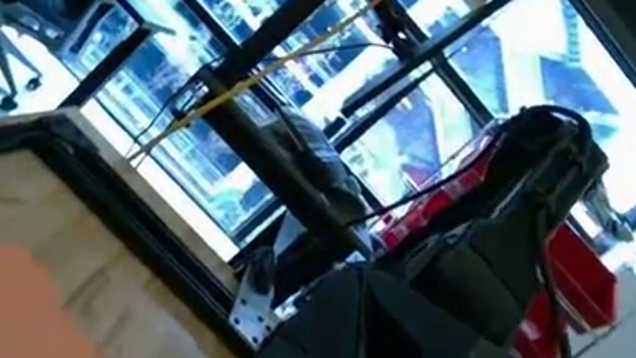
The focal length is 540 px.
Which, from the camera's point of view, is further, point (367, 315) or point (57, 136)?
point (57, 136)

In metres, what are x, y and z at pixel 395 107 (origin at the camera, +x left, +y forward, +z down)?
(-0.439, 3.145, -0.404)

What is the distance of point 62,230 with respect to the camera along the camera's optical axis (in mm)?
493

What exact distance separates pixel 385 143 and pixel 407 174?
0.737 ft

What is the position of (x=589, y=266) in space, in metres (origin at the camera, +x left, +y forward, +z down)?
(-1.400, 2.842, 0.456)

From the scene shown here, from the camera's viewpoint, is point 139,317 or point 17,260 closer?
point 17,260

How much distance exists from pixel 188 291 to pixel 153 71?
2.631 meters

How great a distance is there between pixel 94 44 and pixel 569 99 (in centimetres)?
251.7

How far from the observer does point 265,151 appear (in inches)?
37.44

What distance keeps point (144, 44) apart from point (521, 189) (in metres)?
1.827

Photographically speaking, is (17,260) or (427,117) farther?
(427,117)

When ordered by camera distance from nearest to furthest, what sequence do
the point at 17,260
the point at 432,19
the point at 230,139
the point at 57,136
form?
the point at 17,260 < the point at 57,136 < the point at 230,139 < the point at 432,19

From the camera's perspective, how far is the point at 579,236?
2.863 meters

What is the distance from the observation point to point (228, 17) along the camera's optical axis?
3009mm

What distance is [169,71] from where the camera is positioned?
117.63 inches

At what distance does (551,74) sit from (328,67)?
4.083 feet

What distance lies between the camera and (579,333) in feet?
9.508

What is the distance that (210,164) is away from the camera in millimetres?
2916

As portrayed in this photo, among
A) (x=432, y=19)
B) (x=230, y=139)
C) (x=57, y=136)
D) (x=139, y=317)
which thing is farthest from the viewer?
(x=432, y=19)

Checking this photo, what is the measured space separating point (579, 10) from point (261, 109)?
8.612 feet

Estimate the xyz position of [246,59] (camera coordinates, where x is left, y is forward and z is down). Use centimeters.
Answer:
(13.2, 99.7, -21.9)

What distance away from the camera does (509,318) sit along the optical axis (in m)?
0.331

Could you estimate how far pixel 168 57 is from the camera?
2975mm
